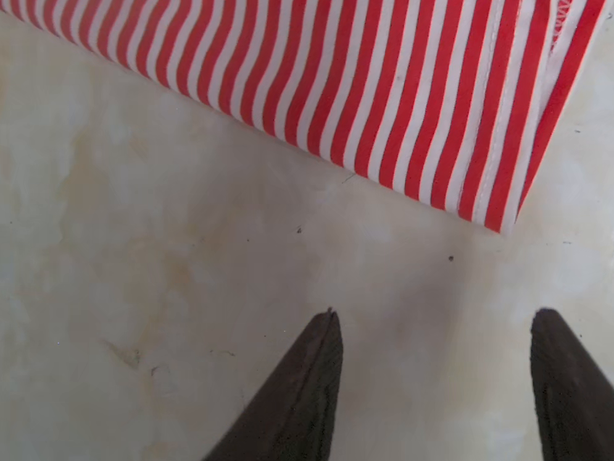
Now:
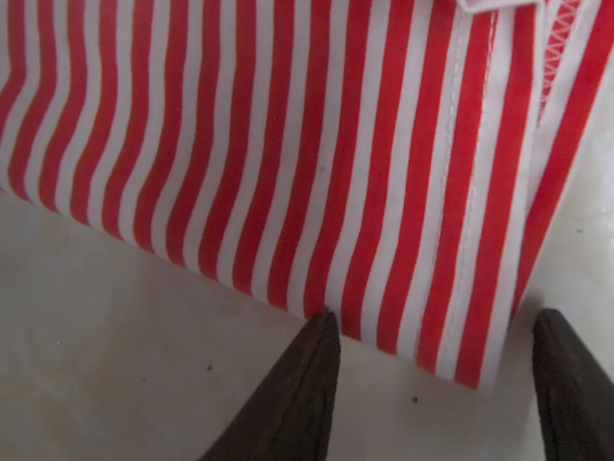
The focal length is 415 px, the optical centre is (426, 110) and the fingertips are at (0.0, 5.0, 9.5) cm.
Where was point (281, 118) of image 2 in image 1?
[371, 42]
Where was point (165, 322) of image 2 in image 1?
[269, 194]
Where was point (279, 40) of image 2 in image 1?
out of view
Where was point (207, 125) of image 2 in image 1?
[319, 41]
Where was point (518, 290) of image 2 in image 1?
[532, 160]
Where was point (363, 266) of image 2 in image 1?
[424, 145]
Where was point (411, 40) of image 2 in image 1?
out of view
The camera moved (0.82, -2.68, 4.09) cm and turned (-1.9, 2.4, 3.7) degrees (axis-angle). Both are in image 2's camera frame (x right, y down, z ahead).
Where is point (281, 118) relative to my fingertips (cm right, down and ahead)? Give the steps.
Same point in image 1: (371, 42)
Lens distortion: small
With the camera's turn undone = (371, 42) rotated by (1.9, -2.4, -3.7) degrees = (348, 32)
Disparity in y = 32 - 118 = -86 px
Pixels from centre = 32 - 110 = -78 px
Depth = (focal length * move down - pixels from centre * move ahead) / disparity = (415 * (-2.68) - (-78) * 4.09) / (-86) = (-1112.2 - (-319.02)) / (-86) = -793.18 / (-86) = 9.2 cm
Right of the camera = (x - centre x) * depth / focal length = (281 - 426) * 9.2 / 415 = -3.2 cm
Down from the camera = (y - centre y) * depth / focal length = (118 - 110) * 9.2 / 415 = 0.2 cm
From the fingertips = (right, down, depth) - fingertips = (-3.2, 0.2, 9.2) - (0.0, 5.0, 9.5) = (-3.2, -4.8, -0.3) cm
Between the fingers? no
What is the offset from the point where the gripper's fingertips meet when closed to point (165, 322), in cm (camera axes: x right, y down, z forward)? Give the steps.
Same point in image 1: (269, 194)
Lens distortion: small
With the camera's turn undone = (269, 194) rotated by (1.9, -2.4, -3.7) degrees = (255, 192)
Disparity in y = 192 - 322 = -130 px
Pixels from centre = 192 - 110 = 82 px
Depth = (focal length * move down - pixels from centre * move ahead) / disparity = (415 * (-2.68) - 82 * 4.09) / (-130) = (-1112.2 - 335.38) / (-130) = -1447.58 / (-130) = 11.1 cm
Right of the camera ~ -7.0 cm
Down from the camera ~ 5.3 cm
From the fingertips = (right, down, depth) - fingertips = (-7.0, 5.3, 11.1) - (0.0, 5.0, 9.5) = (-7.0, 0.3, 1.6) cm
Between the fingers? no
